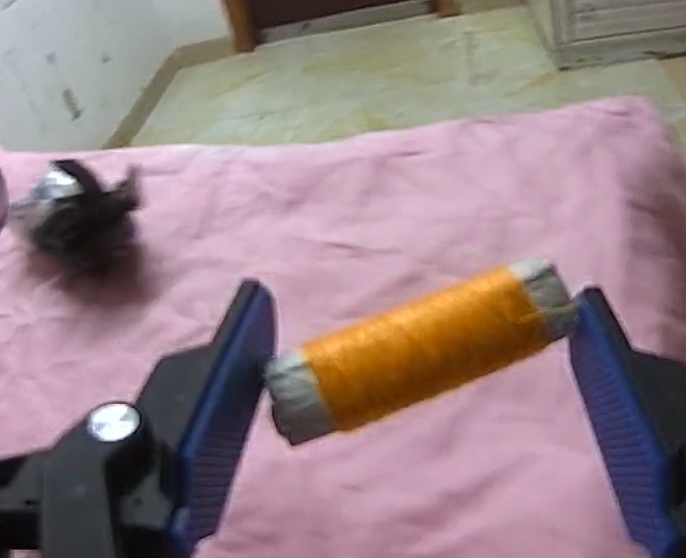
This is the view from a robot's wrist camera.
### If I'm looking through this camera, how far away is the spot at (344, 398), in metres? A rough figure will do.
0.11 m

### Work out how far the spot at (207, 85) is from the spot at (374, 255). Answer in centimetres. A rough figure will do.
223 cm

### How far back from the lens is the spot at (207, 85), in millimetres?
2325 mm

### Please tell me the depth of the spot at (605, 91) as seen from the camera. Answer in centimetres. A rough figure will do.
167 cm

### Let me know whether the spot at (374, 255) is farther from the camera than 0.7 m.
nope

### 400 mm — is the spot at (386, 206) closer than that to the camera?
yep

